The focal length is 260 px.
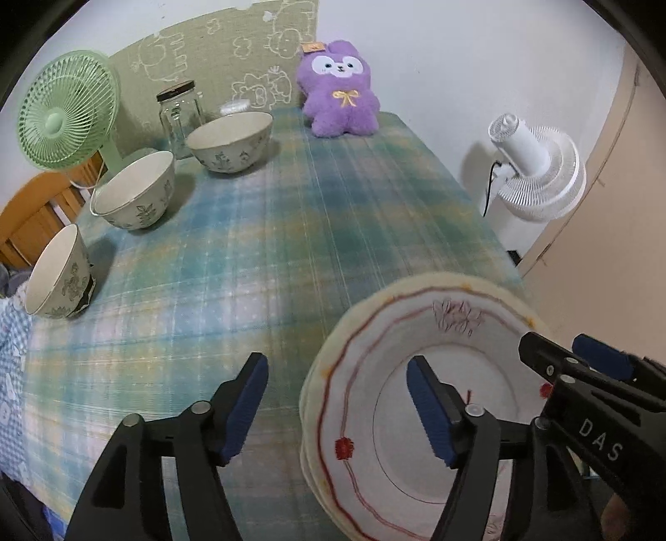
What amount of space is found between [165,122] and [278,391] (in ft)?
1.45

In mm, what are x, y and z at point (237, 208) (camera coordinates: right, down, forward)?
(-117, -98, 278)

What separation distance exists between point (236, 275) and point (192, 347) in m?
0.08

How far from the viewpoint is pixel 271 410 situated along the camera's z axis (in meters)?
0.17

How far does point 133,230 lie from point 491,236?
47.1 cm

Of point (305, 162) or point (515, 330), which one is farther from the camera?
point (305, 162)

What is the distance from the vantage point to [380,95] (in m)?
0.44

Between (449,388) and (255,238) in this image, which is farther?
(255,238)

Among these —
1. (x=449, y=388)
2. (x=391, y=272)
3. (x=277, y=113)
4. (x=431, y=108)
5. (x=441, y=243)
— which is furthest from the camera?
(x=431, y=108)

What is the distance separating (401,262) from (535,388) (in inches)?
6.56

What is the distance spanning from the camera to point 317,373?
0.14m

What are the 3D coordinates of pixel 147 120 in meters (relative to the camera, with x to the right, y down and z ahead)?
(-0.417, -0.378, 0.355)

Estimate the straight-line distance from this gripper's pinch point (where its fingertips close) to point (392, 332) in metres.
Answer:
0.04

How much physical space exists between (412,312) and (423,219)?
0.530 ft

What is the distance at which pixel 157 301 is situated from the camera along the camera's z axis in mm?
210

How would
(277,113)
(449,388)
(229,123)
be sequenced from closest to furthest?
(449,388) < (229,123) < (277,113)

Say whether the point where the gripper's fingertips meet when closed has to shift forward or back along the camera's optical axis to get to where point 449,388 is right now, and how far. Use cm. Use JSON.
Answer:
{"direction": "back", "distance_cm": 4.5}

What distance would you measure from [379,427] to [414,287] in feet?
0.31

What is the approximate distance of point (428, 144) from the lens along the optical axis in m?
0.57

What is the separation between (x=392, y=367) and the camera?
0.15 m

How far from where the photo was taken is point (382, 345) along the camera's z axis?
0.15m

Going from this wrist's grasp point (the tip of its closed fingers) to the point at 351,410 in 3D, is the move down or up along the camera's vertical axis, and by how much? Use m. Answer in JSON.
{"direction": "down", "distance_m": 0.028}

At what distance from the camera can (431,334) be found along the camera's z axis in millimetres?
162

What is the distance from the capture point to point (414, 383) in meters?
0.10

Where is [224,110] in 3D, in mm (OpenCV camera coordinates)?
(-184, -297, 316)

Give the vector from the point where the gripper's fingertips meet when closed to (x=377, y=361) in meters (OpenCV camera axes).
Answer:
(0.024, 0.006, 0.012)

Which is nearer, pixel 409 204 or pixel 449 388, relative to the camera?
pixel 449 388
